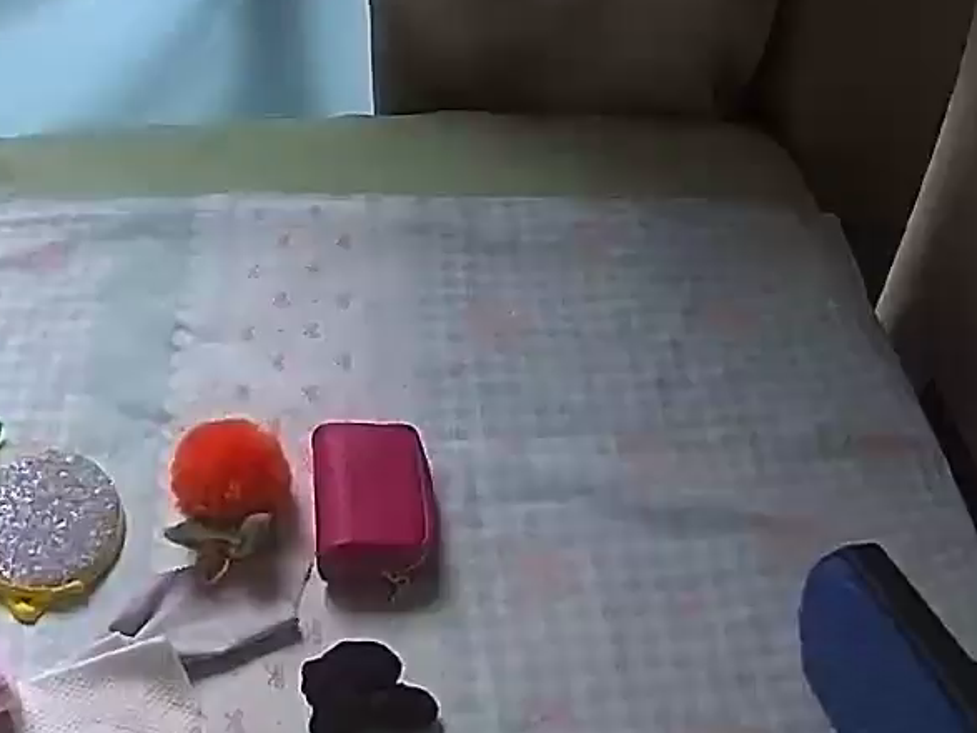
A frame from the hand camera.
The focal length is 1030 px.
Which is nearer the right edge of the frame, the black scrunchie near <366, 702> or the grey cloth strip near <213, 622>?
The black scrunchie
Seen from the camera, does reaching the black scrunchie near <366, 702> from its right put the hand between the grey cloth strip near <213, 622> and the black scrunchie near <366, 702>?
No
